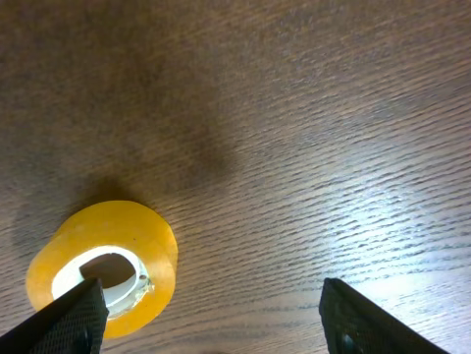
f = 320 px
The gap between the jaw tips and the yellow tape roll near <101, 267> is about 6 cm.
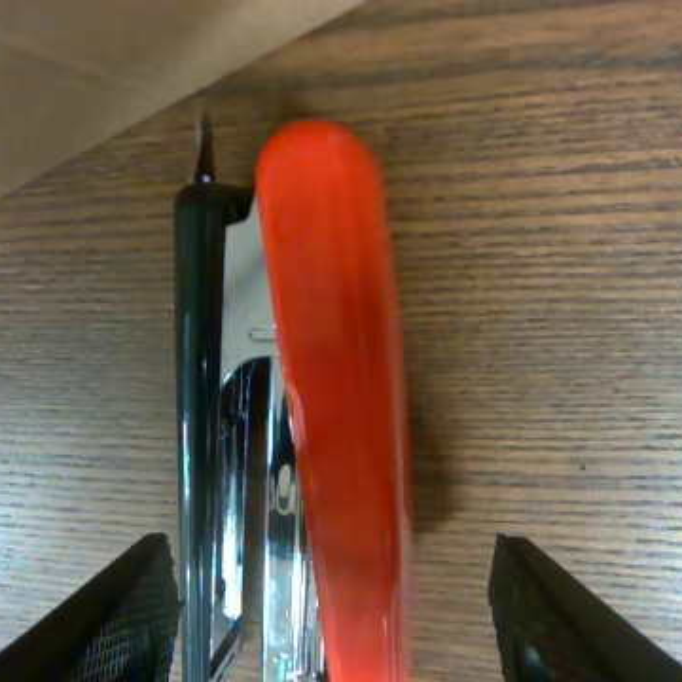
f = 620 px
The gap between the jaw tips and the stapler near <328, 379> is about 3 cm.
